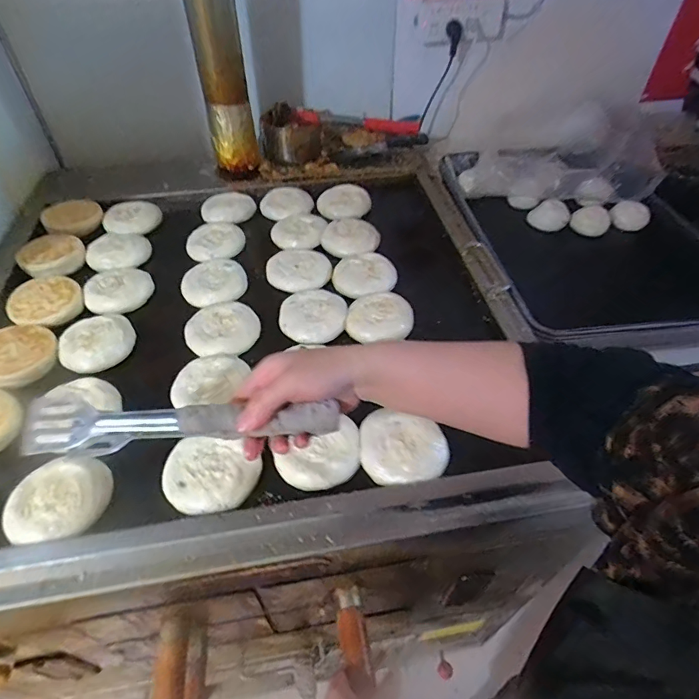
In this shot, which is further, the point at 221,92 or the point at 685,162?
the point at 685,162

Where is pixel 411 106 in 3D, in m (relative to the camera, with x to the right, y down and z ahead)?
(0.160, -0.632, 1.193)

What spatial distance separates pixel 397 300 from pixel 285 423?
1.217 feet

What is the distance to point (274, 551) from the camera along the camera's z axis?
18.32 inches

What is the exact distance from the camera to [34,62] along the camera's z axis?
3.105ft

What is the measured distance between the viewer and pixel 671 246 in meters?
0.908

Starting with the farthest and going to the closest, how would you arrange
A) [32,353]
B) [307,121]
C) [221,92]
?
[307,121] → [221,92] → [32,353]

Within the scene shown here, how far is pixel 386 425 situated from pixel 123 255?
0.549 m

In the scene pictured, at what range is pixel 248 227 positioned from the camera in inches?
36.79

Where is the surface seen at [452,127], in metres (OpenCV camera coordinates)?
(0.283, -0.611, 1.260)

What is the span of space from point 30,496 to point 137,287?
0.348 m

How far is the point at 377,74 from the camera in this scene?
123.5cm

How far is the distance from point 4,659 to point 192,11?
3.263 feet

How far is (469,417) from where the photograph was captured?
39.7 cm

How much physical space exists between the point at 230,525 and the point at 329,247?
509mm

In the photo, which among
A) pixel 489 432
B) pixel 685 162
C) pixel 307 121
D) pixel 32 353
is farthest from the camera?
pixel 685 162

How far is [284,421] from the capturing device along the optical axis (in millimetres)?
373

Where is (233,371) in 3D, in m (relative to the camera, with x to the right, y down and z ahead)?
(-0.155, 0.030, 0.610)

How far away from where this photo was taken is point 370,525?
1.569ft

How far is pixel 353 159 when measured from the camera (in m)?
1.119

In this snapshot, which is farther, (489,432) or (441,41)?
(441,41)

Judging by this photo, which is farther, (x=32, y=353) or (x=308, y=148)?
(x=308, y=148)

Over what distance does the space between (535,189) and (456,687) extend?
122.6 centimetres
